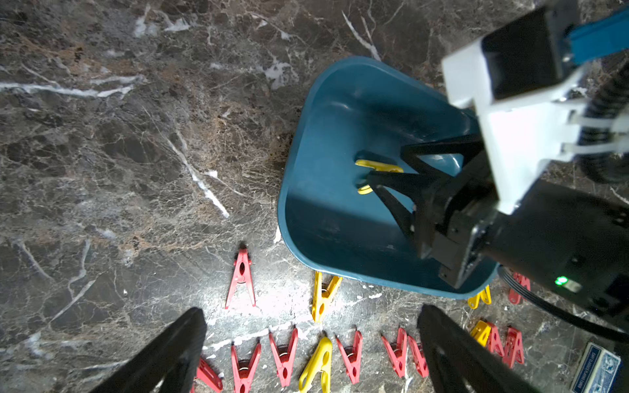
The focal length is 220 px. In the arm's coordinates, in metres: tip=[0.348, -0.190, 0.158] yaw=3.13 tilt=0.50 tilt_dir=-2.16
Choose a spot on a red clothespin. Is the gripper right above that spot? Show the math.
Red clothespin: pixel (243, 262)
Spot straight below the gripper: (270, 234)
Gap right in the image ≈ -0.028 m
Gap up in the image ≈ -0.021 m
Image right, in the arm's axes = (cos(yaw), sin(yaw)) = (cos(3.13), sin(3.13)) = (-1.000, 0.012)
Image up, in the arm's axes = (-sin(yaw), cos(yaw)) = (-0.012, -1.000)
Move = gap right × image right + gap up × image up = -0.028 × (-1.000, 0.012) + (-0.021) × (-0.012, -1.000) = (0.028, 0.021) m
Goal = tip + move = (0.348, -0.190) + (0.028, 0.021) = (0.376, -0.169) m
Length of the move = √(0.028² + 0.021²) = 0.035 m
Lined up (within 0.02 m)? 0.035 ≥ 0.02, so no
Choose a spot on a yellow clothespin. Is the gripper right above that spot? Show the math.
Yellow clothespin: pixel (319, 363)
Spot straight below the gripper: (270, 234)
Gap right in the image ≈ 0.051 m
Gap up in the image ≈ -0.136 m
Image right, in the arm's axes = (cos(yaw), sin(yaw)) = (cos(3.13), sin(3.13)) = (-1.000, 0.012)
Image up, in the arm's axes = (-sin(yaw), cos(yaw)) = (-0.012, -1.000)
Move = gap right × image right + gap up × image up = 0.051 × (-1.000, 0.012) + (-0.136) × (-0.012, -1.000) = (-0.049, 0.137) m
Goal = tip + move = (0.348, -0.190) + (-0.049, 0.137) = (0.299, -0.053) m
Length of the move = √((-0.049)² + 0.137²) = 0.145 m
Lined up (within 0.02 m)? 0.145 ≥ 0.02, so no
